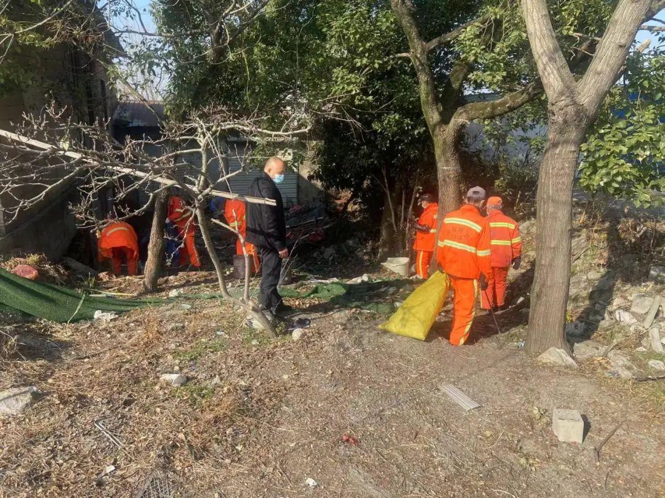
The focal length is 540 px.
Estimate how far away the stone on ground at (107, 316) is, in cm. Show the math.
Edge pixels: (93, 315), (118, 316)
Actual size ≈ 26.0 cm
Size in pixels = √((118 − 93)² + (316 − 315)²) = 25 px
Depth = focal length × actual size ÷ size in pixels = 540 × 26.0 ÷ 25 = 561.6 cm
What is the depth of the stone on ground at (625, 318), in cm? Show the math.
Edge pixels: (614, 312), (637, 321)
Actual size ≈ 26.6 cm
Size in pixels = √((637 − 614)² + (321 − 312)²) = 25 px
Depth = focal length × actual size ÷ size in pixels = 540 × 26.6 ÷ 25 = 574.6 cm
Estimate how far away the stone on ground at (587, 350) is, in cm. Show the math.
Edge pixels: (572, 353), (606, 347)
Actual size ≈ 32.4 cm
Size in pixels = √((606 − 572)² + (353 − 347)²) = 35 px
Depth = focal length × actual size ÷ size in pixels = 540 × 32.4 ÷ 35 = 499.9 cm
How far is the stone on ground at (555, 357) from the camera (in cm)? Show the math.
Edge pixels: (537, 357), (578, 366)
Actual size ≈ 36.7 cm
Size in pixels = √((578 − 537)² + (366 − 357)²) = 42 px
Depth = focal length × actual size ÷ size in pixels = 540 × 36.7 ÷ 42 = 471.9 cm
